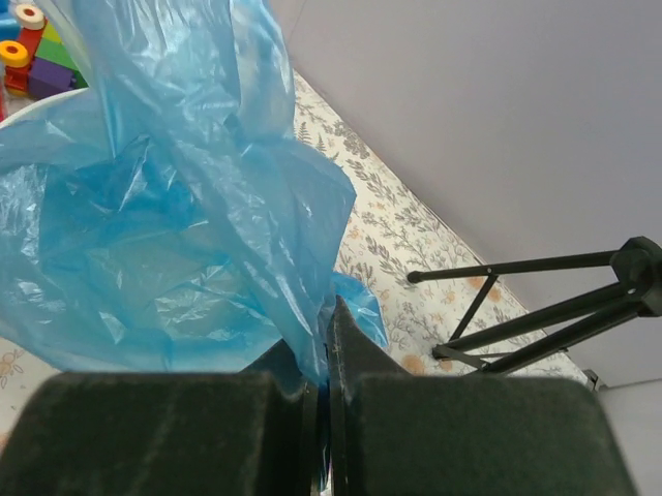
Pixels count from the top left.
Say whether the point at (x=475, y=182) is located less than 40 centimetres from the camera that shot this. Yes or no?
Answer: No.
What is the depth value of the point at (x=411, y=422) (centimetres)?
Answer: Approx. 3.2 centimetres.
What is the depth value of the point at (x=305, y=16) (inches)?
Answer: Approx. 25.0 inches.
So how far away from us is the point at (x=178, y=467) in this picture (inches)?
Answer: Approx. 1.2 inches.
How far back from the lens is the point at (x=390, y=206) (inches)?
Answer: Approx. 25.5 inches.
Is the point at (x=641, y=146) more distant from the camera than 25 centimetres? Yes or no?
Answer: Yes.
